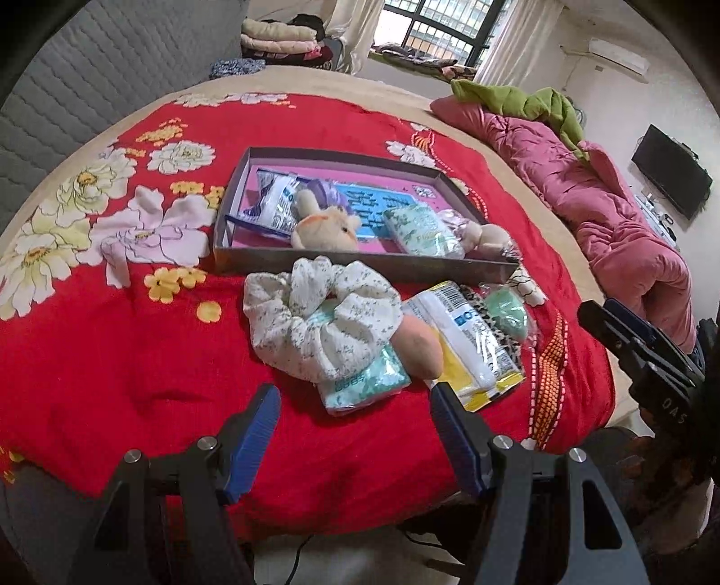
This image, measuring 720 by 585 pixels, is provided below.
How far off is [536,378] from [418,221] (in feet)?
0.638

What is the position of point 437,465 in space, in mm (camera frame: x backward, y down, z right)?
(-167, 105, 56)

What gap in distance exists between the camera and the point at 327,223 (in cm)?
20.8

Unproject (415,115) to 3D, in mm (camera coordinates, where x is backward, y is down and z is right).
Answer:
(-801, -725, 212)

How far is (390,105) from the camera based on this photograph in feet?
2.689

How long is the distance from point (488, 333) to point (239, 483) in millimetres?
202

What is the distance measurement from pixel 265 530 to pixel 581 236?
884mm

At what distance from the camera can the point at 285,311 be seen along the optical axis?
0.171m

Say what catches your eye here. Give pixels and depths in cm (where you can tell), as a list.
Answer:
- plush toy (326, 227): 20.6 cm
- box (330, 261)
- red blanket (135, 360): 14.0 cm
- white scrunchie (315, 315): 18.0 cm
- tissue pack (360, 383): 15.7 cm

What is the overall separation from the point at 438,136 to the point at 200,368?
768mm

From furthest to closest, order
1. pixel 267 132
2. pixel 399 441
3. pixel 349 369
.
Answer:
pixel 267 132 → pixel 399 441 → pixel 349 369

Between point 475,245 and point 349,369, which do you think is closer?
point 349,369

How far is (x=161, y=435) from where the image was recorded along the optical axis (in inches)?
4.92

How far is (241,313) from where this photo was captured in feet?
0.610

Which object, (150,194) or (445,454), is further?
(150,194)

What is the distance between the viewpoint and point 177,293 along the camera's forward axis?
16.4 centimetres

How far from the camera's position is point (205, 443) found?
0.069 meters

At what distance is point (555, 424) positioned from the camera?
0.208 metres
